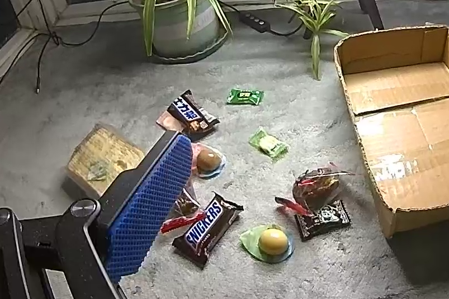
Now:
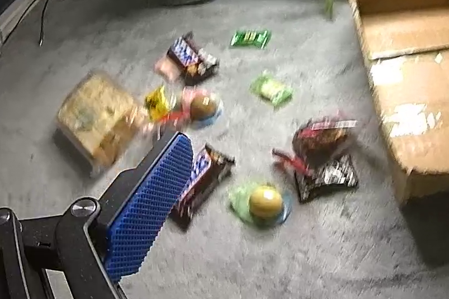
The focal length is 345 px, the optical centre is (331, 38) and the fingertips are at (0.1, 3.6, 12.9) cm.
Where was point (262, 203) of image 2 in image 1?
[270, 242]
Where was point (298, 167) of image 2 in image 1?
[298, 211]
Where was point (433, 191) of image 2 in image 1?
[414, 226]
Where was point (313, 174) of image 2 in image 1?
[312, 215]
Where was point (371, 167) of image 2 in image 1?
[360, 208]
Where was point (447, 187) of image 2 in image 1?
[426, 222]
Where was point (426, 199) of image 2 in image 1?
[409, 233]
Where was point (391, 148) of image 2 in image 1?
[377, 191]
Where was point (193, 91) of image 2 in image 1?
[198, 146]
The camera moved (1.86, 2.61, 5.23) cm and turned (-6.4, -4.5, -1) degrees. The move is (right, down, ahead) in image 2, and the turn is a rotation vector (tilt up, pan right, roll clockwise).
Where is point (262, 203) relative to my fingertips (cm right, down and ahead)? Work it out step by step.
In image 1: (270, 242)
Lens distortion: too large to triangulate
Estimated depth ~ 24.7 cm
Right of the camera ~ -5.5 cm
Down from the camera ~ 13.1 cm
Offset = (right, down, depth) - fingertips = (-5.5, 13.1, 24.7) - (0.1, 3.6, 12.9) = (-5.6, 9.5, 11.8) cm
Would the fingertips close on that exact spot? no
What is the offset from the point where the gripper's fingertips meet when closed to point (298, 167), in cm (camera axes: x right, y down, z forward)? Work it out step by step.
In image 1: (298, 211)
Lens distortion: too large to triangulate
Estimated depth ~ 27.2 cm
Right of the camera ~ -2.8 cm
Down from the camera ~ 10.8 cm
Offset = (right, down, depth) - fingertips = (-2.8, 10.8, 27.2) - (0.1, 3.6, 12.9) = (-2.9, 7.2, 14.3) cm
Would the fingertips close on that exact spot? no
